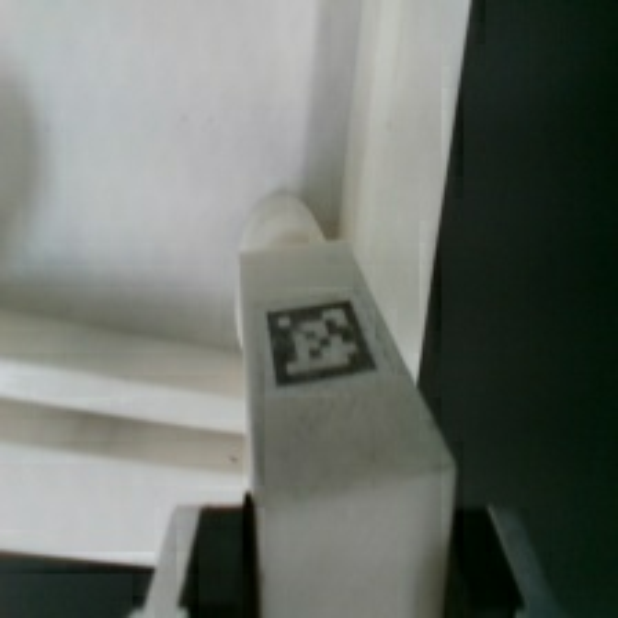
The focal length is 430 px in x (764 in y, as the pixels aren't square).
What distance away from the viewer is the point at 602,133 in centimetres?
17.2

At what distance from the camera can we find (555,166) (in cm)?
17.1

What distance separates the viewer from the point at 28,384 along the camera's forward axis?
122 mm

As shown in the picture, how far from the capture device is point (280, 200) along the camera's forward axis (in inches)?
5.92

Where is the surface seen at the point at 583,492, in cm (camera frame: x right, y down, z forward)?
(12.1, 4.8, 19.6)

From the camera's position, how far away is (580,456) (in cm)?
19.3

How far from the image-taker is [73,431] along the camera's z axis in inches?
4.98

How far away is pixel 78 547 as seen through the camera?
0.427 ft

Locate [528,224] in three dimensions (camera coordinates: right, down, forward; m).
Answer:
(0.085, -0.018, 0.173)

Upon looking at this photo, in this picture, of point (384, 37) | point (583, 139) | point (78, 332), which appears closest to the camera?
point (384, 37)

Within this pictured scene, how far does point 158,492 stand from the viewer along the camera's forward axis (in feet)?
0.43

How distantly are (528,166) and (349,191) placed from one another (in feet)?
0.24

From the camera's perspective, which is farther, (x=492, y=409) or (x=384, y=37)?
(x=492, y=409)

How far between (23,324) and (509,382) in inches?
7.10

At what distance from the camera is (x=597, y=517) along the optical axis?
0.655ft

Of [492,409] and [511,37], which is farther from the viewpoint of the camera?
[492,409]

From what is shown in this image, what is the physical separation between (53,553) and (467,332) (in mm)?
150

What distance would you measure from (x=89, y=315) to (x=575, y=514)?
0.677 ft

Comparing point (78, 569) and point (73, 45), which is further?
point (78, 569)

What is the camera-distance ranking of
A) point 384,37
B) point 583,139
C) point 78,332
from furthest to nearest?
point 583,139
point 78,332
point 384,37

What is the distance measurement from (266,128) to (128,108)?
0.04m

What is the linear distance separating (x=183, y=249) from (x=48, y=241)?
0.04 meters

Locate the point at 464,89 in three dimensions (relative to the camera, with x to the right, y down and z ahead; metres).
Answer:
(0.055, -0.044, 0.160)
